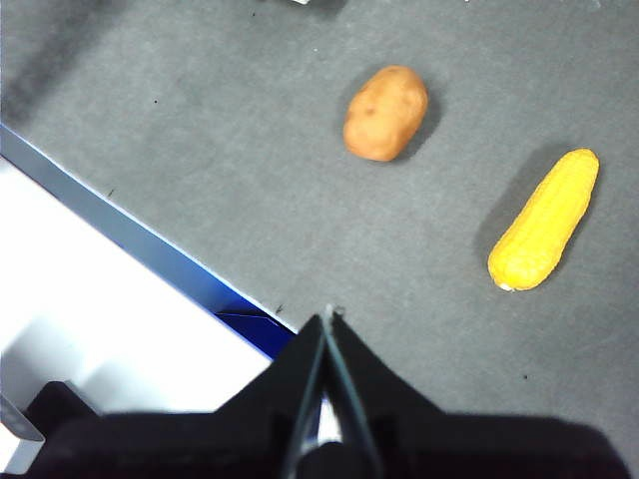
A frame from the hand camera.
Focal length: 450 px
Question: Does the round brown potato fit in 10 centimeters of space side to side? (Y/N)
Answer: Y

Question: Which is the closer of the two, the table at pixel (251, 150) or the yellow corn cob?
Answer: the yellow corn cob

Question: What is the depth value of the round brown potato?
Answer: approx. 37.8 centimeters

